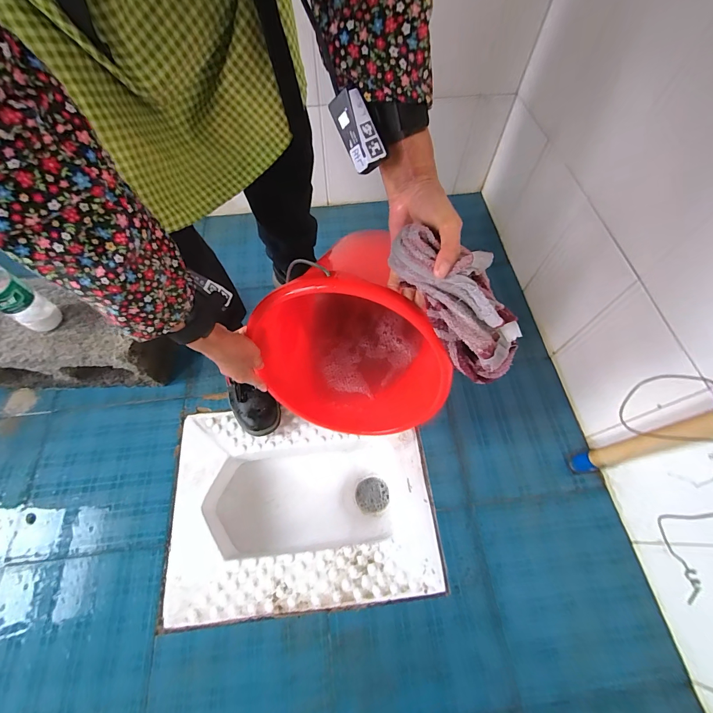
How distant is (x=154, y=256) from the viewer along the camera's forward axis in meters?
0.309

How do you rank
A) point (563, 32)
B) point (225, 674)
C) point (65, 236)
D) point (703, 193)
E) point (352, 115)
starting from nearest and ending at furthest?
point (65, 236) → point (352, 115) → point (703, 193) → point (225, 674) → point (563, 32)

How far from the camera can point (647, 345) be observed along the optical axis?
1.861 feet

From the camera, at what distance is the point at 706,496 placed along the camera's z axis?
51.7cm

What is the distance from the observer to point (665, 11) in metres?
0.506

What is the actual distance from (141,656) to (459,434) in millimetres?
685

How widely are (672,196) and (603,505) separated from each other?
0.563 meters

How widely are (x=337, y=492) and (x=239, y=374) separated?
0.466m

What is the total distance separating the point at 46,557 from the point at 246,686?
0.429m

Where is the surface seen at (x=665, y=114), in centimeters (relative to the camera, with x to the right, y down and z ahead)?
(47.8, -37.3, 52.2)

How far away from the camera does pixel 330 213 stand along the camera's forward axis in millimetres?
1003

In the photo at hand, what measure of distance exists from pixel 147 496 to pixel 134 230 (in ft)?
1.949

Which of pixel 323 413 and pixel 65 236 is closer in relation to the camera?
pixel 65 236

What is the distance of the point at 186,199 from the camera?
0.442 metres

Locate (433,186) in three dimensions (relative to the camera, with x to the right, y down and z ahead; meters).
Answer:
(0.078, -0.172, 0.342)

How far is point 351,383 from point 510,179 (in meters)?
0.703

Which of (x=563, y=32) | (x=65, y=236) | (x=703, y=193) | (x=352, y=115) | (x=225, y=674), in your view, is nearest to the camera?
(x=65, y=236)

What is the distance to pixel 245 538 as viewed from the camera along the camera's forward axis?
28.08 inches

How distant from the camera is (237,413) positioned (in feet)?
2.351

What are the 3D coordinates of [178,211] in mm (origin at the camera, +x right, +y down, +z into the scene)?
(-228, -186, 433)

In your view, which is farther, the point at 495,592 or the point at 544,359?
the point at 544,359

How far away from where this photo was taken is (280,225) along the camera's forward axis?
684 mm

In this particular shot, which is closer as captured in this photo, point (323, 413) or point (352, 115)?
point (352, 115)
